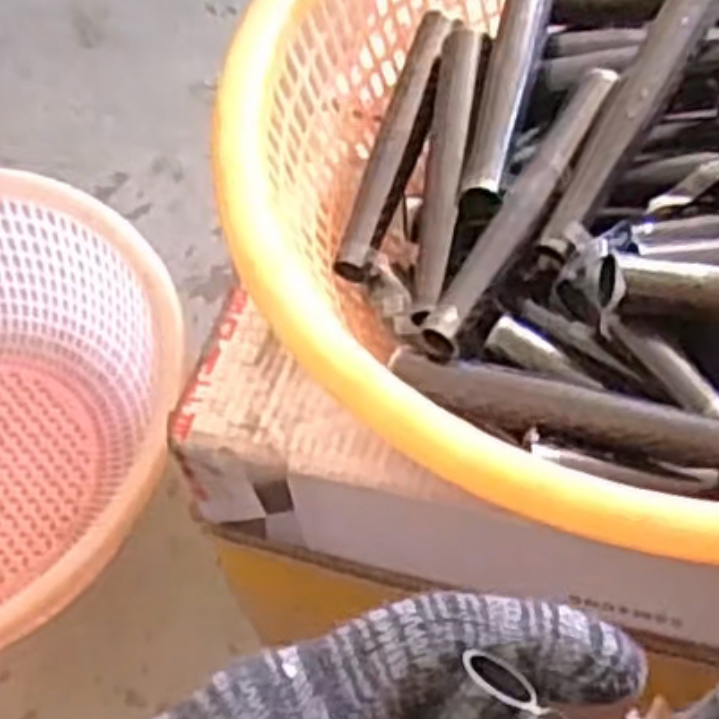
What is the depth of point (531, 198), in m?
0.475
